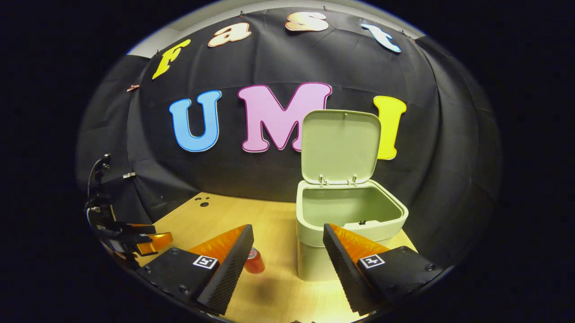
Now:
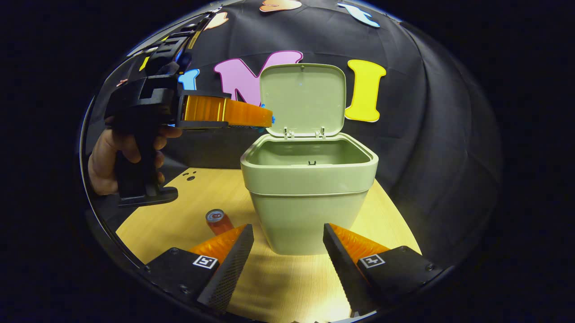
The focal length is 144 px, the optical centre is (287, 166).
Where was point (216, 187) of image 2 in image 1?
[233, 218]
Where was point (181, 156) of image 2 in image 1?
[194, 180]
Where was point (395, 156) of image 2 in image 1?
[406, 189]
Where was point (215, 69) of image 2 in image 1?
[240, 94]
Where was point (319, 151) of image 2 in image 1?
[347, 196]
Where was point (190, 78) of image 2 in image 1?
[210, 100]
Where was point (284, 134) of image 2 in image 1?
[319, 181]
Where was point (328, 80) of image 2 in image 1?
[366, 130]
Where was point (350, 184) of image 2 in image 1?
[385, 236]
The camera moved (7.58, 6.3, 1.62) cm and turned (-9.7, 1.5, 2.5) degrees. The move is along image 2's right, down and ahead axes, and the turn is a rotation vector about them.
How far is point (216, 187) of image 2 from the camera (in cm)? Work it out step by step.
In image 1: (233, 218)
Lens distortion: too large to triangulate
Depth by eye ≈ 59.6 cm
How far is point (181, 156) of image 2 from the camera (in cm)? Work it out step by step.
In image 1: (194, 180)
Lens distortion: too large to triangulate
Depth by eye ≈ 70.6 cm
